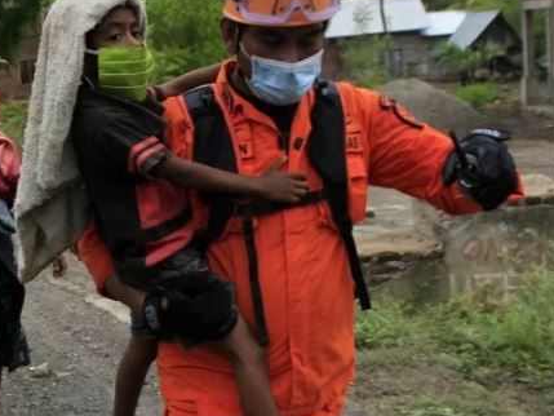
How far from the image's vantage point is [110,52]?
2.56 meters

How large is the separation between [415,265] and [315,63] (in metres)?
5.99

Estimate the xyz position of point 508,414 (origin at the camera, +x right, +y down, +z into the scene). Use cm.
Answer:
(122, 109, 624)

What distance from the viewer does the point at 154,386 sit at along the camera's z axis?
20.3 feet

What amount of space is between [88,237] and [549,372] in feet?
15.9

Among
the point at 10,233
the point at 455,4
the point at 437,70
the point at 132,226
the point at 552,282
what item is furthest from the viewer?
the point at 455,4

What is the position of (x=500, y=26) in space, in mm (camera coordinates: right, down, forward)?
(8288, -6745, 44161)

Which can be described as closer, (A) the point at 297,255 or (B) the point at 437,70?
(A) the point at 297,255

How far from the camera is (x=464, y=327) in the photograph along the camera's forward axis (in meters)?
7.92

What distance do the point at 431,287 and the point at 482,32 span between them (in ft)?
119

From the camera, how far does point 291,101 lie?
2594 mm

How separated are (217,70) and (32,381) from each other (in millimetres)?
3851

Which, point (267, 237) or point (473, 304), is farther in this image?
point (473, 304)

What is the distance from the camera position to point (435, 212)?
8.66 meters

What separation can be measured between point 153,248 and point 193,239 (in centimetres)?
10

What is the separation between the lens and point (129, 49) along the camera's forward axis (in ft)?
8.51

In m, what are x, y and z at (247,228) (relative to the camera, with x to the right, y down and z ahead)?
(-0.07, 0.04, 2.57)

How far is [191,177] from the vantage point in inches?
97.4

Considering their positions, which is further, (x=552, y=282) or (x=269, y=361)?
(x=552, y=282)

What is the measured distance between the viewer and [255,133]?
2.62m

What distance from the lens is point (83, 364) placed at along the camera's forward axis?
21.8 ft

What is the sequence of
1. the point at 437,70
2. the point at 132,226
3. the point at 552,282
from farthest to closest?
the point at 437,70
the point at 552,282
the point at 132,226

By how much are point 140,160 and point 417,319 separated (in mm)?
5680
